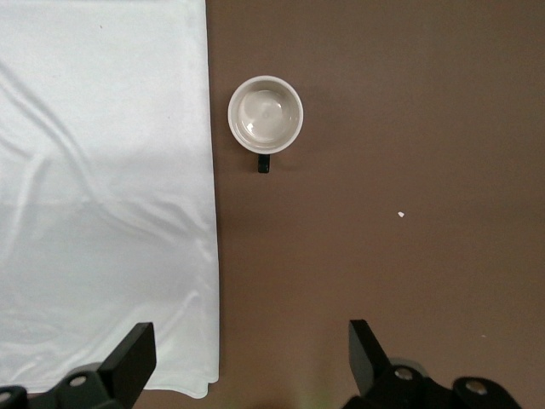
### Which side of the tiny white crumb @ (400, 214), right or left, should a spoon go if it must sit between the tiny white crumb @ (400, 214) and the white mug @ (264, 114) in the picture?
left

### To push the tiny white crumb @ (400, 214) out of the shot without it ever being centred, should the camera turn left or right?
left

